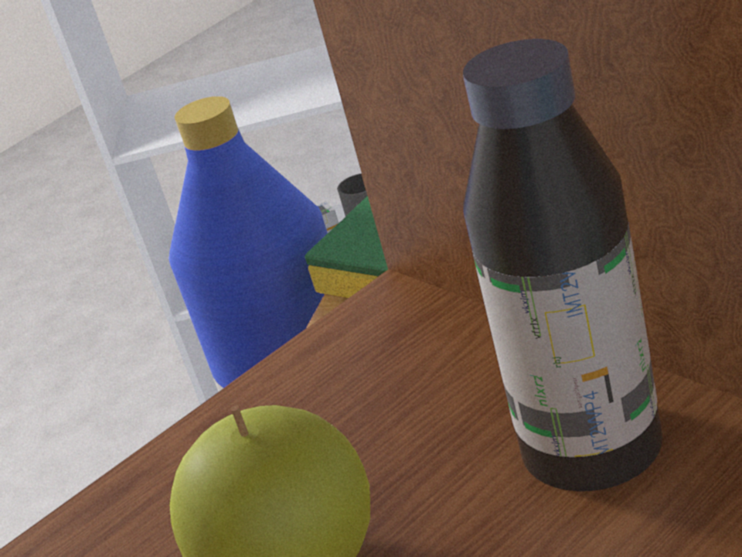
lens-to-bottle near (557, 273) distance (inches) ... 15
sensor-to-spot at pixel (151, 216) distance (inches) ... 83
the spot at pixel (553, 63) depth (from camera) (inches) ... 14
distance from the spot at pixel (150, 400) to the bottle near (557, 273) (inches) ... 85
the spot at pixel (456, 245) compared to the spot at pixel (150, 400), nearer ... spot at pixel (456, 245)
